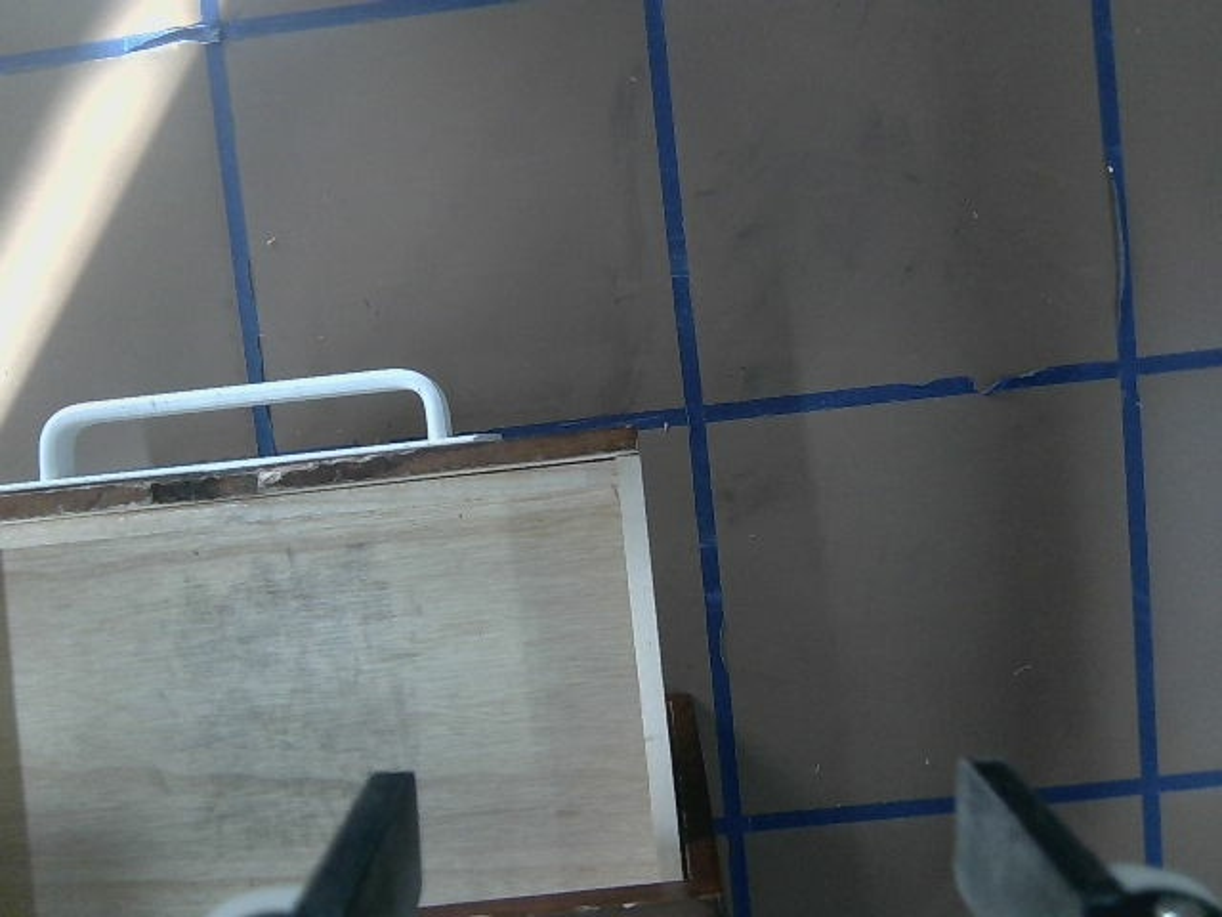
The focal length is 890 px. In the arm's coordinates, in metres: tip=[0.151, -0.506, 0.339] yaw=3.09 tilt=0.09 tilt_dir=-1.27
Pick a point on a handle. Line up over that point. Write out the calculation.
Handle: pixel (58, 444)
Spot straight below the gripper: (660, 549)
Gap right in the image ≈ -0.243 m
Gap up in the image ≈ 0.065 m
Image right, in the arm's axes = (cos(yaw), sin(yaw)) = (cos(3.09), sin(3.09)) = (-0.999, 0.052)
Image up, in the arm's axes = (-sin(yaw), cos(yaw)) = (-0.052, -0.999)
Move = gap right * image right + gap up * image up = -0.243 * (-0.999, 0.052) + 0.065 * (-0.052, -0.999) = (0.239, -0.078) m
Goal = tip + move = (0.151, -0.506) + (0.239, -0.078) = (0.390, -0.584) m
Length of the move = sqrt(0.239^2 + (-0.078)^2) = 0.251 m
Lined up before the move (within 0.02 m)? 0.251 >= 0.02, so no
